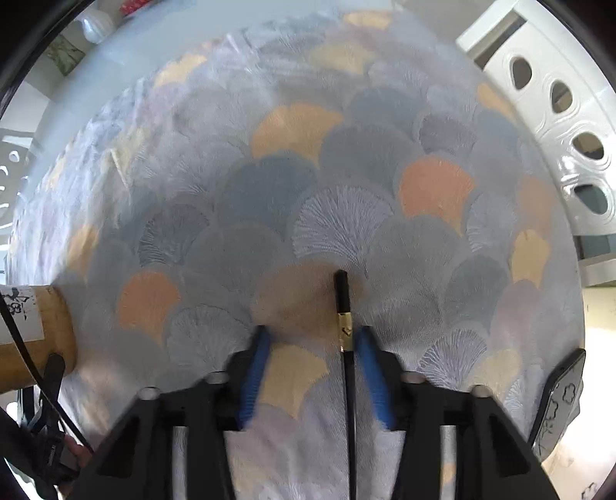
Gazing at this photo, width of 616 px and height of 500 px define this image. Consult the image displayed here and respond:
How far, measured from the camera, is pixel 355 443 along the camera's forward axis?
0.403ft

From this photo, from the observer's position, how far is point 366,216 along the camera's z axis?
13.0 centimetres

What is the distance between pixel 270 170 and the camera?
0.440ft

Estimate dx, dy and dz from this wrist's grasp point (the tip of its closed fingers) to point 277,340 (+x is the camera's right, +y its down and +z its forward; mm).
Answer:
(-20, 2, 0)

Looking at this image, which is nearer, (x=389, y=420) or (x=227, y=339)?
(x=389, y=420)

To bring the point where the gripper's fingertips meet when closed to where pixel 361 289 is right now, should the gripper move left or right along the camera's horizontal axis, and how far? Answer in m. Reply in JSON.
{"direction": "right", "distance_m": 0.028}

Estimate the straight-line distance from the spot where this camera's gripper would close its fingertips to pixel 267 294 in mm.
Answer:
35

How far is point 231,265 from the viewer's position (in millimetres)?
133

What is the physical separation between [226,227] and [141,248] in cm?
7.1

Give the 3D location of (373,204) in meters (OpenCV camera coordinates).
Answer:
(0.037, -0.040, 0.130)

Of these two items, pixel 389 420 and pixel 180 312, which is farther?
pixel 180 312

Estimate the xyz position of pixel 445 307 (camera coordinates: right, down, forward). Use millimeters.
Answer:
(82, 21, 125)

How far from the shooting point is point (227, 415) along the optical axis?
63 millimetres

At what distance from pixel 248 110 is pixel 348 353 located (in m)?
0.173

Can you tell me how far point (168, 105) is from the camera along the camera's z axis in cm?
14.0

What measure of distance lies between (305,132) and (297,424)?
18.5cm

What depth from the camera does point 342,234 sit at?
0.131 metres

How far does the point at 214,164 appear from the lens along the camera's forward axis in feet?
0.447

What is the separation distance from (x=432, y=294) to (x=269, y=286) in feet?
0.312

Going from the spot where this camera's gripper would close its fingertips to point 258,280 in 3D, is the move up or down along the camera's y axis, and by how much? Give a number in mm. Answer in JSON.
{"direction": "up", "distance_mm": 32}

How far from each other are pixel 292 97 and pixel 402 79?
0.092 meters

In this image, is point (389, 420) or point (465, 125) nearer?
point (389, 420)

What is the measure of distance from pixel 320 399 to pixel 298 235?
0.097 meters

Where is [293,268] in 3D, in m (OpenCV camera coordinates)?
(-0.009, -0.002, 0.131)

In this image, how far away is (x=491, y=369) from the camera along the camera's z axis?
121 mm
